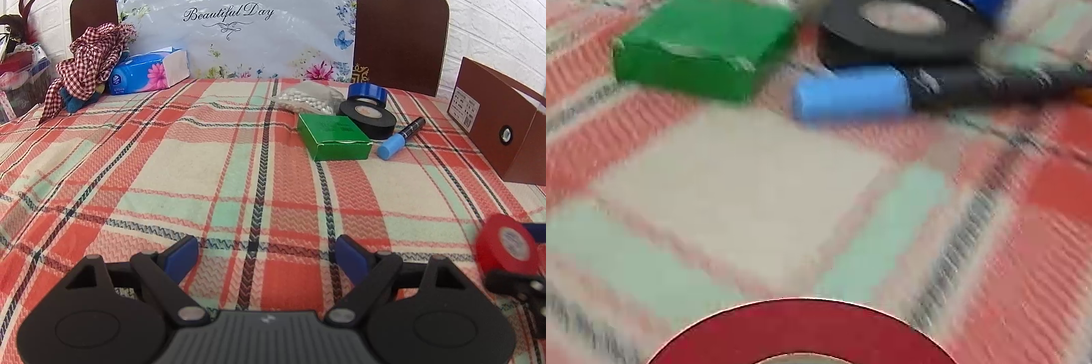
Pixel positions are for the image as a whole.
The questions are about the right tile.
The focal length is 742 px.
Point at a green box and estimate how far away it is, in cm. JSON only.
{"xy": [706, 47], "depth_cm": 26.5}
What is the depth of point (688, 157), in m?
0.24
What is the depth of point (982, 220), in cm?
21.9
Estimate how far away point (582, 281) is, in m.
0.19
